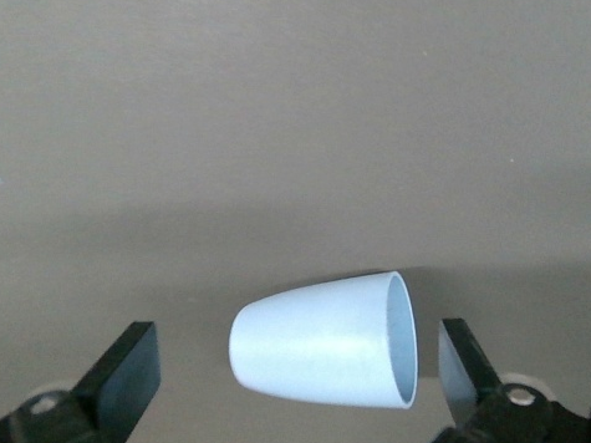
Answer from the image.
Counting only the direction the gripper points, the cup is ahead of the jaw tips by 3.9 inches.
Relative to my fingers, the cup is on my right.
